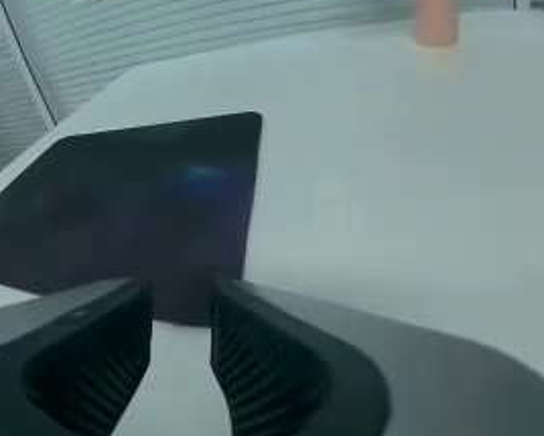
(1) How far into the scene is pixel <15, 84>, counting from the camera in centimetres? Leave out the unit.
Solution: 62.7
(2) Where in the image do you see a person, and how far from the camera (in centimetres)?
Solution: Person not visible.
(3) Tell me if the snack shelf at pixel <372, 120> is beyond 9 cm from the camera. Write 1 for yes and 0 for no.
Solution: Not found.
